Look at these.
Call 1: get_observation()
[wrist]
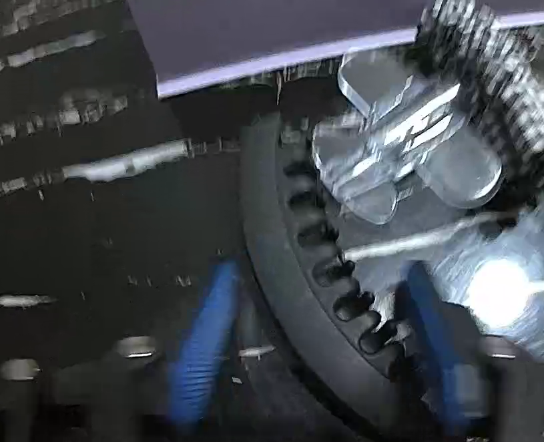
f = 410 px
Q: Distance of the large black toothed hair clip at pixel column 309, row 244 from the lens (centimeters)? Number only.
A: 12.9
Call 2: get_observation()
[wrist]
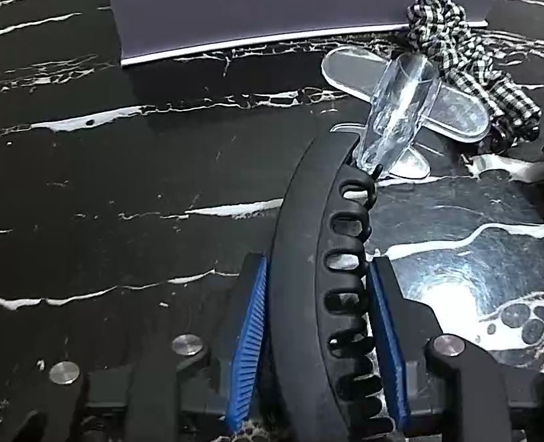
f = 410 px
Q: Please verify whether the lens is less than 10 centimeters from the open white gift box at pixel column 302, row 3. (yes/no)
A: No
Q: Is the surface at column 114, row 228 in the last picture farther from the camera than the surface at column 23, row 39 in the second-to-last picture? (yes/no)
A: No
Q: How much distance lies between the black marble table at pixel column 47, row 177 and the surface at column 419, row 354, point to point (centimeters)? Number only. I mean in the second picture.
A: 15.9
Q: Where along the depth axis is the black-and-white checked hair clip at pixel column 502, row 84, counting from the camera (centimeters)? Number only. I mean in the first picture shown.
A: 11.9
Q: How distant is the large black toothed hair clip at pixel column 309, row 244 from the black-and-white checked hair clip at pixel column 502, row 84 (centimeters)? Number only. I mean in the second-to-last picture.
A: 8.6
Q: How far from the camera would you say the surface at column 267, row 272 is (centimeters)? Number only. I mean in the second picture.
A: 11.9
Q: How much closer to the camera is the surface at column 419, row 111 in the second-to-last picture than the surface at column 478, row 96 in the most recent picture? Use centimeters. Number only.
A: 2.3
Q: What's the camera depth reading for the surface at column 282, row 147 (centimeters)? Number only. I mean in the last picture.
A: 17.0
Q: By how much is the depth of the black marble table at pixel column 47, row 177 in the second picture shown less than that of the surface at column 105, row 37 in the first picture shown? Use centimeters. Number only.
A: 4.3
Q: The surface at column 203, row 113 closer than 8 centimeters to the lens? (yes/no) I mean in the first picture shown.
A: No
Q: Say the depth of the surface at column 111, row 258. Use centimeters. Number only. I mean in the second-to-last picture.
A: 14.7
